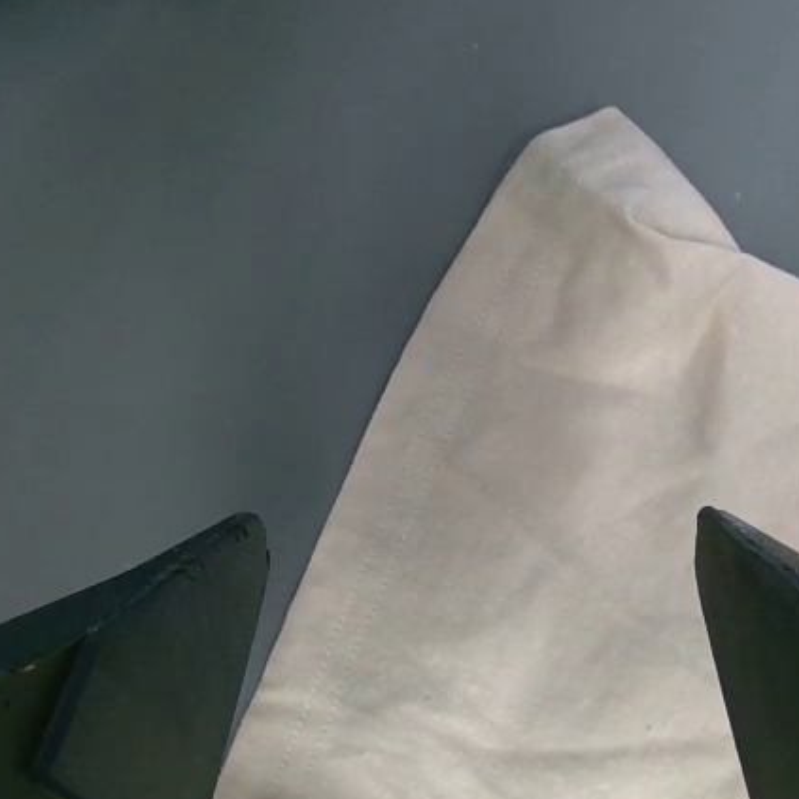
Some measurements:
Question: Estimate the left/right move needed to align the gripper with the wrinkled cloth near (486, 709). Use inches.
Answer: right 0.1

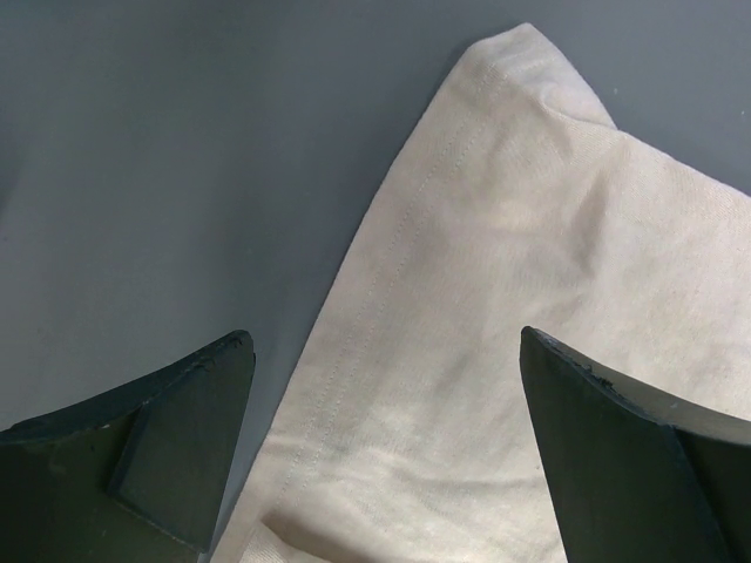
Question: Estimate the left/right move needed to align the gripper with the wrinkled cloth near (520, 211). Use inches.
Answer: right 2.0

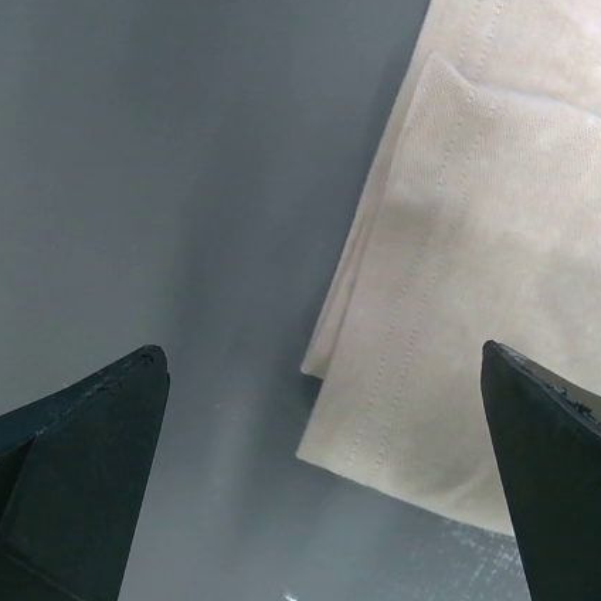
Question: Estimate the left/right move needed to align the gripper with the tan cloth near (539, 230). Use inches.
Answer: right 2.6

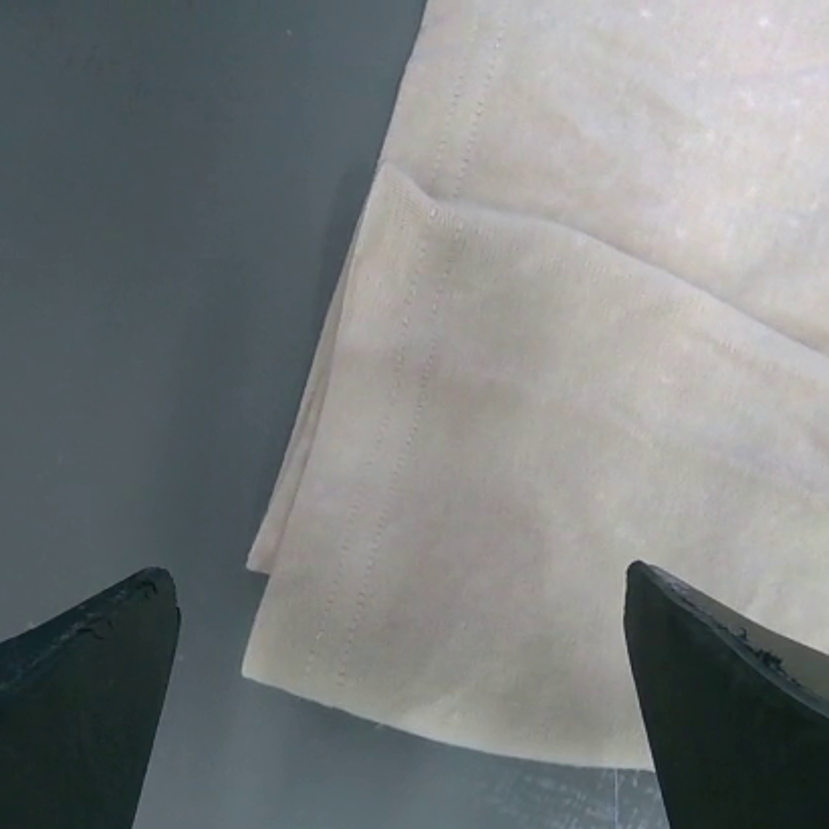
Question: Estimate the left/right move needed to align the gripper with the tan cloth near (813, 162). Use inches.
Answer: right 4.1

